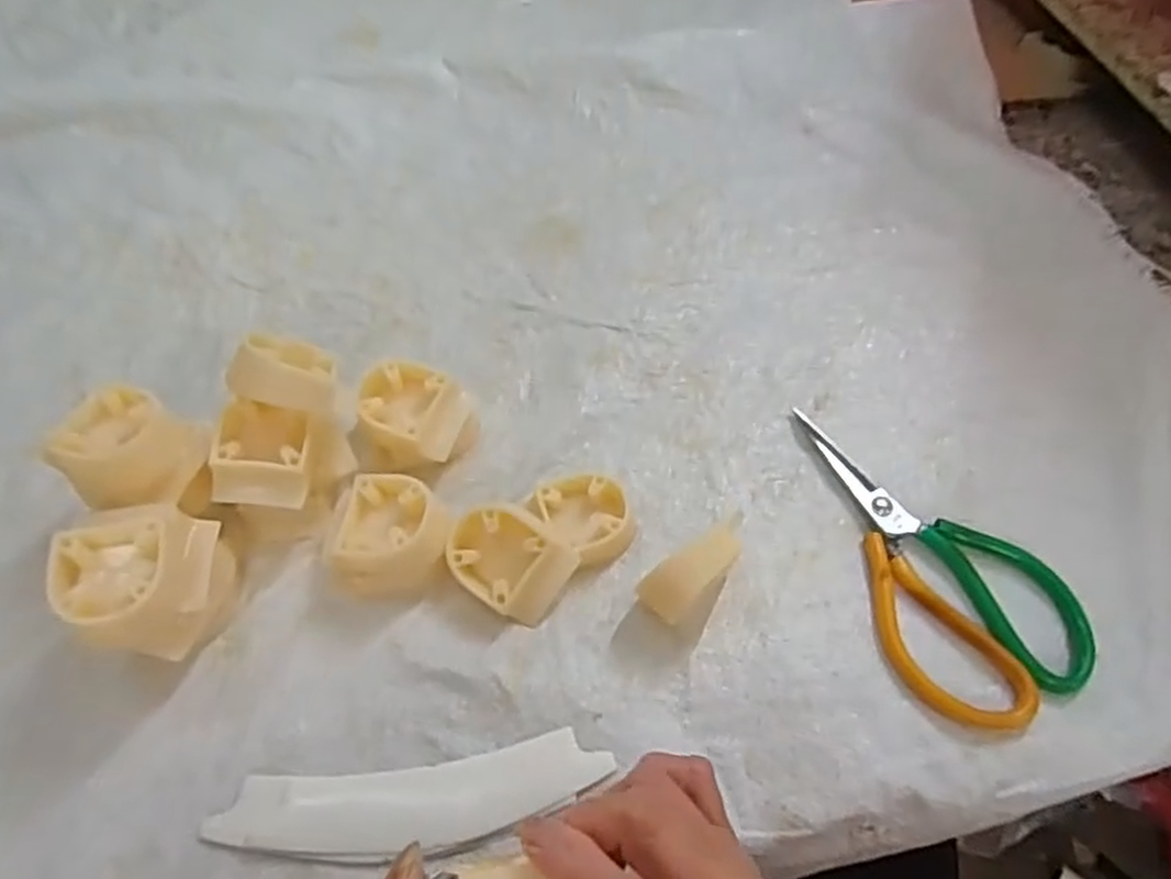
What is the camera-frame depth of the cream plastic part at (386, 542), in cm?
39.2
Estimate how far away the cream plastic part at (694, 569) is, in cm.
37.9
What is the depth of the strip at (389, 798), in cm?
34.7
